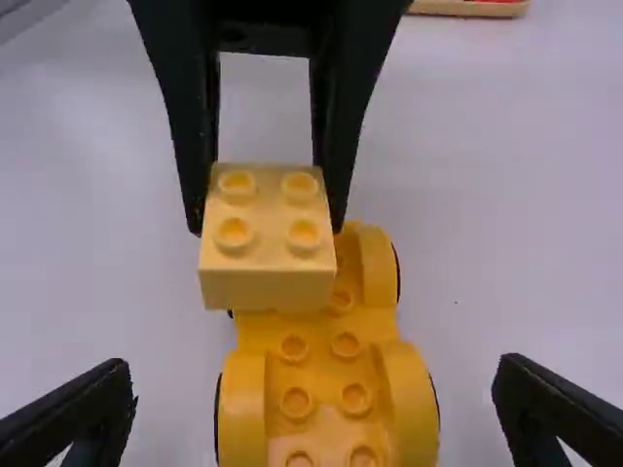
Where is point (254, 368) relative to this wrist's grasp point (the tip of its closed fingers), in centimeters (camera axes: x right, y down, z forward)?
(-1.6, -0.1, 0.4)

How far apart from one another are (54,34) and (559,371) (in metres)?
0.445

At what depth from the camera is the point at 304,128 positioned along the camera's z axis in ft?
0.791

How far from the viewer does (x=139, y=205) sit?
0.622 feet

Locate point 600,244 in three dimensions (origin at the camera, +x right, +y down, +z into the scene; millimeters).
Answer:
(136, 3, 179)

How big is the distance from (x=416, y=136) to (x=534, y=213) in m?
0.084

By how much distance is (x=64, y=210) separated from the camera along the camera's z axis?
186mm

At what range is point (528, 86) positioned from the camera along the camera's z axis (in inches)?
11.49

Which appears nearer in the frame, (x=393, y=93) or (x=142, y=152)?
(x=142, y=152)

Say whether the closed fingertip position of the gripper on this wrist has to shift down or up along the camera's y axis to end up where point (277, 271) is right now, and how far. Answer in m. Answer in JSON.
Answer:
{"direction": "up", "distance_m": 0.027}

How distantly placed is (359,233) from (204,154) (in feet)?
0.189

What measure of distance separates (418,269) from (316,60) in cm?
9.4

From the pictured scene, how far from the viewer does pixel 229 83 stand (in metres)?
0.282

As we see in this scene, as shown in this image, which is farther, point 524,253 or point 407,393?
point 524,253

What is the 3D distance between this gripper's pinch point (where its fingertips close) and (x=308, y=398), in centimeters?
1.0

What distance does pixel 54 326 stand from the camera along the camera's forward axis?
0.143 metres

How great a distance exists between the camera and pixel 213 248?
90mm

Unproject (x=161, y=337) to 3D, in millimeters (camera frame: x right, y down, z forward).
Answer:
(-56, 37, 141)

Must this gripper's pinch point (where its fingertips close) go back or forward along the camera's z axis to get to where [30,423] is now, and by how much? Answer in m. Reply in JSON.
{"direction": "back", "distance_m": 0.032}

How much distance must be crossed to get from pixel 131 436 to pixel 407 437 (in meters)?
0.085

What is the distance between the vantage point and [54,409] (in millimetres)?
68

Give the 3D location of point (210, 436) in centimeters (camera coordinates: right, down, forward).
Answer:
(-3.2, 6.2, 11.9)

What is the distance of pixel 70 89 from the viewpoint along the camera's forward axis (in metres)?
0.271

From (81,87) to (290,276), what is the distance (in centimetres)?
27.2

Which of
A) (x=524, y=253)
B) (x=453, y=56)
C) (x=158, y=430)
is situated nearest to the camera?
(x=158, y=430)

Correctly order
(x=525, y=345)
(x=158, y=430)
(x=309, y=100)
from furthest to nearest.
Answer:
(x=309, y=100) → (x=525, y=345) → (x=158, y=430)
